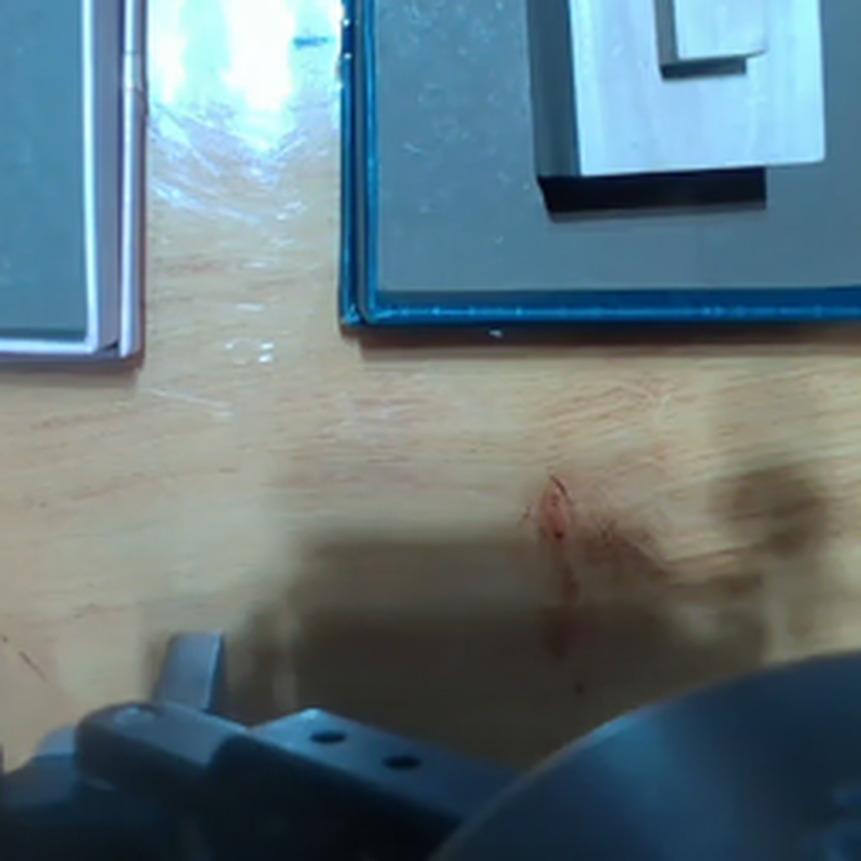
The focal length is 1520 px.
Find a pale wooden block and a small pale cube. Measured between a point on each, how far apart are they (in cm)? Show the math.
Pale wooden block: at (676, 89), depth: about 35.8 cm
Small pale cube: at (714, 21), depth: about 34.0 cm
Offset in the image plane: about 1.3 cm
Depth offset = 35.8 - 34.0 = 1.8 cm
Total distance = sqrt(offset in the image plane^2 + depth offset^2) = sqrt(1.3^2 + 1.8^2) = 2.2 cm
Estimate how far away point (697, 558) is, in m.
0.427
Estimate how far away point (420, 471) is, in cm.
42.7
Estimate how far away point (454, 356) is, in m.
0.427
